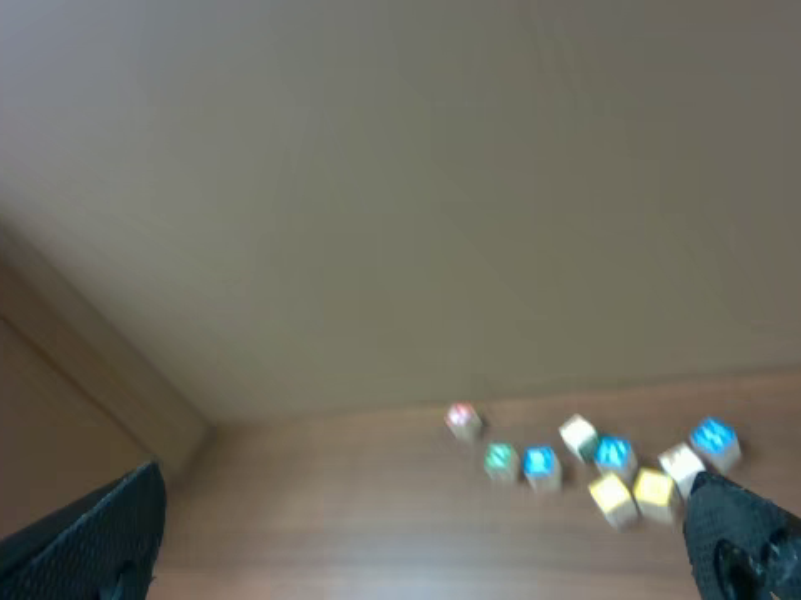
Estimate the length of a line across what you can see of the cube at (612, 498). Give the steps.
True span ~ 4.9 cm
Endpoints: (602, 477), (626, 524)
Apparent span = sqrt((626 - 602)**2 + (524 - 477)**2) = 53 px
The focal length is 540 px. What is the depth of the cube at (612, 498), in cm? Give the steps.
Depth = focal length * true span / apparent span = 540 * 4.9 / 53 = 49.9 cm
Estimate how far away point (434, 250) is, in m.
0.614
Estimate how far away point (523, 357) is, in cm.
68.4
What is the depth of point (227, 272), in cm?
74.4
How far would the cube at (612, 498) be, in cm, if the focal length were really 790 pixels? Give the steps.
Depth = focal length * true span / apparent span = 790 * 4.9 / 53 = 73.0 cm
